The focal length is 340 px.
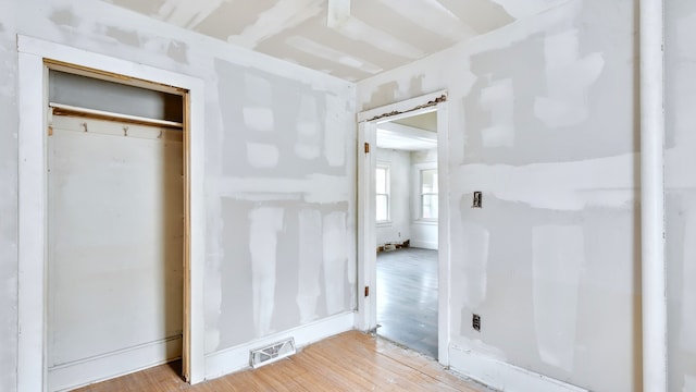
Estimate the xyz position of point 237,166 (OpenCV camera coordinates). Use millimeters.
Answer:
(-839, -227, 2582)

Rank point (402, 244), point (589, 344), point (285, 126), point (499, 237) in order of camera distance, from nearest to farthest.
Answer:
point (589, 344), point (499, 237), point (285, 126), point (402, 244)

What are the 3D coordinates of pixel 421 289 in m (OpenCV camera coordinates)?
(1.01, 1.28, 4.68)

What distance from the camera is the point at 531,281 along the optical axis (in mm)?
2168

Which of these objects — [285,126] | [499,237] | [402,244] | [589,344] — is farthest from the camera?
[402,244]

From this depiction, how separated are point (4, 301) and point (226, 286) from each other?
3.86ft

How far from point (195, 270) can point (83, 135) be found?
1.22 m

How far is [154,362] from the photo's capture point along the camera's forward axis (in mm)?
2598

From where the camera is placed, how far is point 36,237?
1.82m

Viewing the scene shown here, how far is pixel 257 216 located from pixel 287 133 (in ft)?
2.43

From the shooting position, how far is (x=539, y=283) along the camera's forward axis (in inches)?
83.8

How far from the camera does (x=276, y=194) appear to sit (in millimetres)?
2811

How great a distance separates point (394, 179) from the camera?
8234 millimetres

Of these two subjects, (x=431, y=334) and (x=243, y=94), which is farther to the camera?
(x=431, y=334)

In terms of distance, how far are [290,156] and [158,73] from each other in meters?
1.11

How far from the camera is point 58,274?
228 cm

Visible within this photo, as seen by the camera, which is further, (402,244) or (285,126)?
(402,244)

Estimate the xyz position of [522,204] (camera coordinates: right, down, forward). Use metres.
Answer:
(1.13, 0.05, 2.20)

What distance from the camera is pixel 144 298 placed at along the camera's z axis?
103 inches

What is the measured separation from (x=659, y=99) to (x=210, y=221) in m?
2.71

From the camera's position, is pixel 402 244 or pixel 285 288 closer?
pixel 285 288

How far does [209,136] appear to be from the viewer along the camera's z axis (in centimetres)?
245

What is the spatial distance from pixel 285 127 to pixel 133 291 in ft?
5.64
